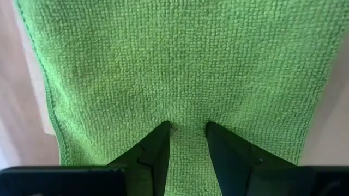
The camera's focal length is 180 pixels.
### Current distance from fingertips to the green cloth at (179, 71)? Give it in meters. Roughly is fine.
The distance from the fingertips to the green cloth at (179, 71) is 0.04 m.

